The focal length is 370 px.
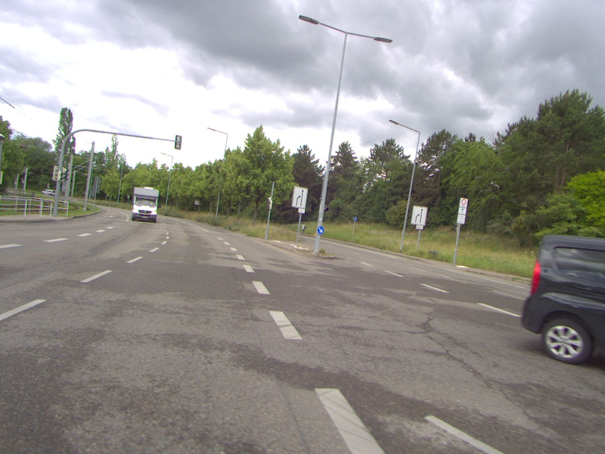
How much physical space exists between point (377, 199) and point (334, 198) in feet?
41.1

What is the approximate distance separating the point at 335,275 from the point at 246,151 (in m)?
28.3

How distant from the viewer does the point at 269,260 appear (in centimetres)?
1498

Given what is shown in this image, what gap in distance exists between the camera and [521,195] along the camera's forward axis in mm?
38741

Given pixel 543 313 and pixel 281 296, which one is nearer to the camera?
pixel 543 313

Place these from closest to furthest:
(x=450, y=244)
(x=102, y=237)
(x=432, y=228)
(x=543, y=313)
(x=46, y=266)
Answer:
(x=543, y=313), (x=46, y=266), (x=102, y=237), (x=450, y=244), (x=432, y=228)

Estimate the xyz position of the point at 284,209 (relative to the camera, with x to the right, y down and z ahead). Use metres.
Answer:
(-3.67, -3.48, 78.74)

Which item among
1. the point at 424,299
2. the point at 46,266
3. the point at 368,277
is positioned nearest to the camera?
the point at 46,266

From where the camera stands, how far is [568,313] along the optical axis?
17.1 feet

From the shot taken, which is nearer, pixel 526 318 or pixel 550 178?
pixel 526 318

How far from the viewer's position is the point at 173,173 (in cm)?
8091

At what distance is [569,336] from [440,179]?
4936 centimetres

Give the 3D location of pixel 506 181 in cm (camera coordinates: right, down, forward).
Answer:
(2208, -481, 3945)

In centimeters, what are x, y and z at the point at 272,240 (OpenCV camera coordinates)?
(-222, 102, 2846)

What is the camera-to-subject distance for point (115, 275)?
324 inches

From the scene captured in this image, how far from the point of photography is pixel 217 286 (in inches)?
328

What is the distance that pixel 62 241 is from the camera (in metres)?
13.0

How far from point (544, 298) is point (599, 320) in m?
0.72

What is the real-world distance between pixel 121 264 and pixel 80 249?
9.32 ft

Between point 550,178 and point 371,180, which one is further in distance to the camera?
point 371,180

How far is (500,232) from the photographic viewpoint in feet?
135

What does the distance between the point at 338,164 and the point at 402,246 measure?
39947 millimetres

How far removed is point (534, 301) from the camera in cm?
561
